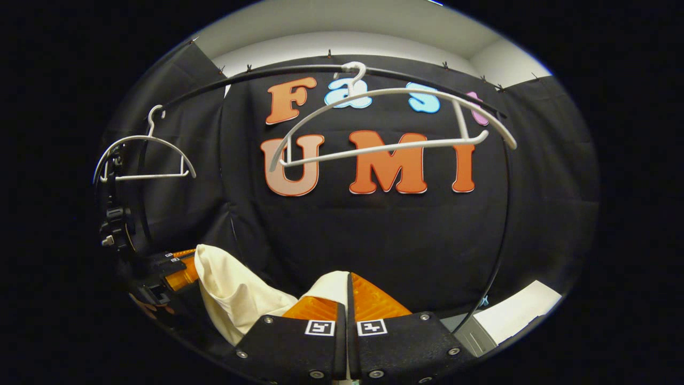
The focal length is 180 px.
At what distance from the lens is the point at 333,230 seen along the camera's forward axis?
32.35 inches

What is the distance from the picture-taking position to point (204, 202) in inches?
26.68

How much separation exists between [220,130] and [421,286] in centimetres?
154.6

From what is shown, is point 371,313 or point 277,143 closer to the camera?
point 371,313

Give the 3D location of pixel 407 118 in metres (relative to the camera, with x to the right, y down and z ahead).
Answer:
(0.324, -0.443, 0.734)

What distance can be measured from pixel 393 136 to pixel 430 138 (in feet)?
0.691

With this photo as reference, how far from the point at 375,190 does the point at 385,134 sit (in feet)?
1.005

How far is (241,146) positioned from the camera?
29.38 inches

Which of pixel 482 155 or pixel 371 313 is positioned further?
pixel 482 155

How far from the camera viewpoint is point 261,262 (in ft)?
2.725

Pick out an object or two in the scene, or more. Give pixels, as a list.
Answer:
- rail (299, 68)
- white sheet (515, 315)

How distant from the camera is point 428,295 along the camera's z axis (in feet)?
2.675

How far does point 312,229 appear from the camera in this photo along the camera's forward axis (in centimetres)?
82.1

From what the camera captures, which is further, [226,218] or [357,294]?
[226,218]

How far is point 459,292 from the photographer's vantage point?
0.804 metres

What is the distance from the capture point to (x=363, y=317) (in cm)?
7.3

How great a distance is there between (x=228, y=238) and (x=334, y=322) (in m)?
0.947

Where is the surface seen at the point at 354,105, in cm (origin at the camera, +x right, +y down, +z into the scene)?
(5.7, -51.2, 73.7)
